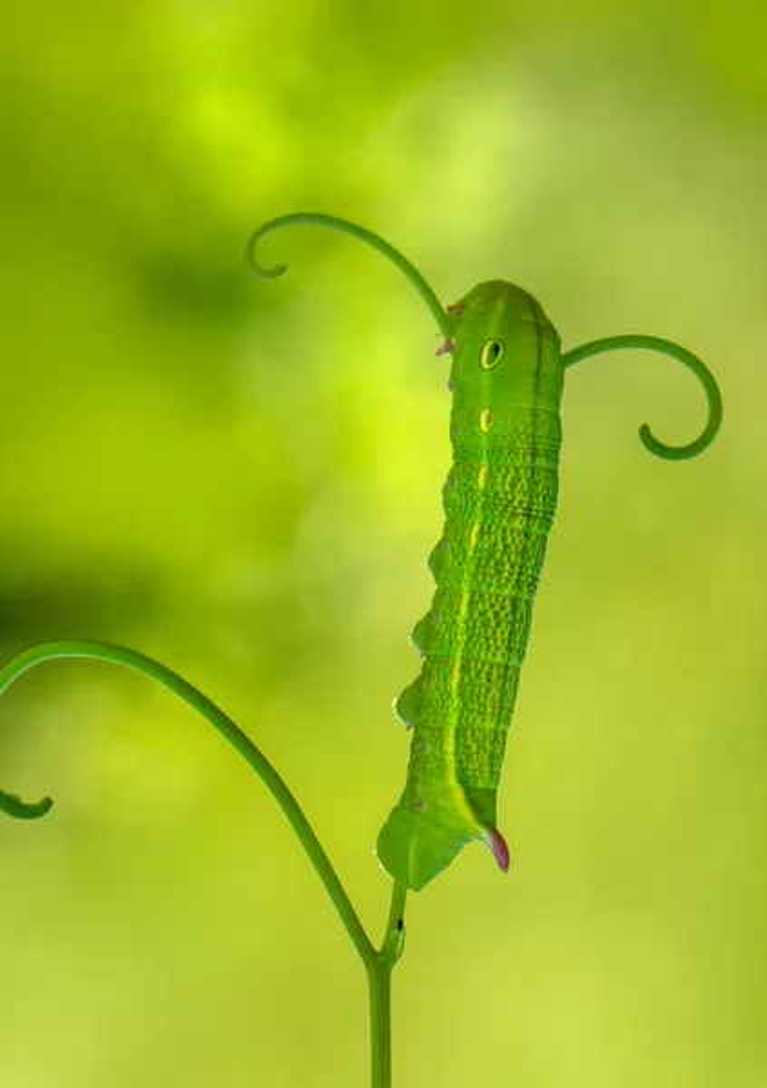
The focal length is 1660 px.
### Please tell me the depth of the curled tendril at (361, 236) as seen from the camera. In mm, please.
167 mm

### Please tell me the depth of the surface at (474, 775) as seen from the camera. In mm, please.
168 mm

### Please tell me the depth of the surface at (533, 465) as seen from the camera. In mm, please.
172 mm

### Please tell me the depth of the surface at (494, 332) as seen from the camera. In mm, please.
169 mm

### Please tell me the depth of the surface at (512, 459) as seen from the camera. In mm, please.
172 mm

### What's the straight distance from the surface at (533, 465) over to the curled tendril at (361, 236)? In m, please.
0.029 m

